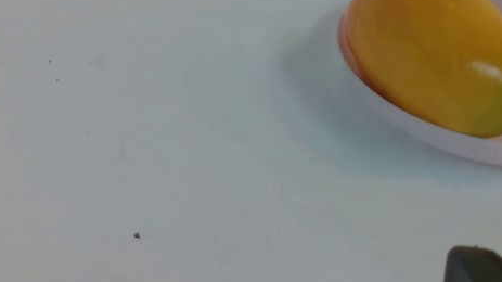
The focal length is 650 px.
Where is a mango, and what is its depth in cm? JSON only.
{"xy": [435, 46], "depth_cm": 28.5}
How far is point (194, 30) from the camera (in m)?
0.405
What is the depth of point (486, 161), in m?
0.298
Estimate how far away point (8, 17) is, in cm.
43.0
